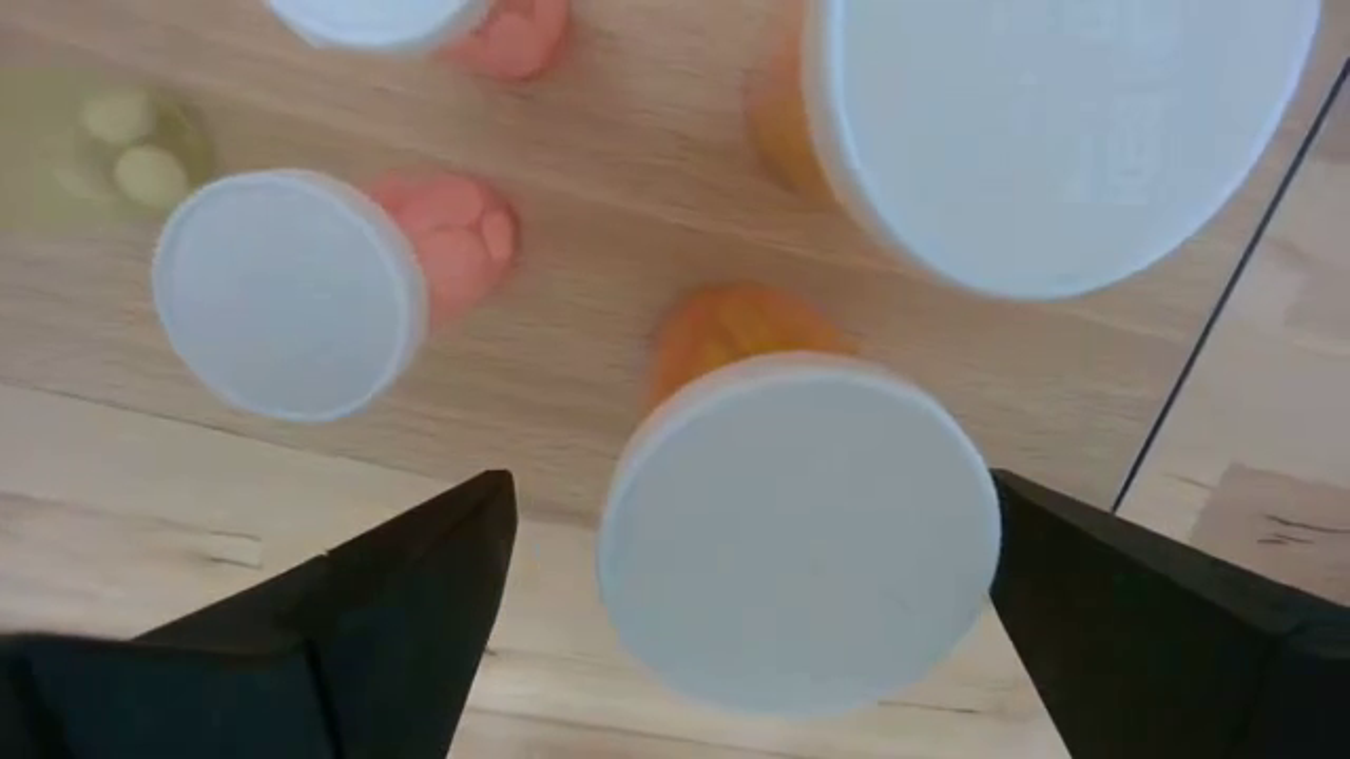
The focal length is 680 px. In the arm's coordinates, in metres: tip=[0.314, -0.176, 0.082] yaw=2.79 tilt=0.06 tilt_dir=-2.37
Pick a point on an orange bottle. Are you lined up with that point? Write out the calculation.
Orange bottle: at (800, 553)
Where the gripper would land: (748, 499)
Offset right in the picture ≈ 0.004 m
Offset up in the picture ≈ 0.005 m, after correcting for the viewing angle (in raw pixels, the point is below the landing spot)
Picture right, in the arm's axes = (cos(yaw), sin(yaw)) = (cos(2.79), sin(2.79)) = (-0.939, 0.344)
Picture up, in the arm's axes = (-sin(yaw), cos(yaw)) = (-0.344, -0.939)
Move = offset right × picture right + offset up × picture up = 0.004 × (-0.939, 0.344) + 0.005 × (-0.344, -0.939) = (-0.005, -0.003) m
New position = tip + move = (0.314, -0.176) + (-0.005, -0.003) = (0.309, -0.179) m
Distance to move = √((-0.005)² + (-0.003)²) = 0.006 m
Lined up (within 0.02 m)? 0.006 < 0.02, so yes
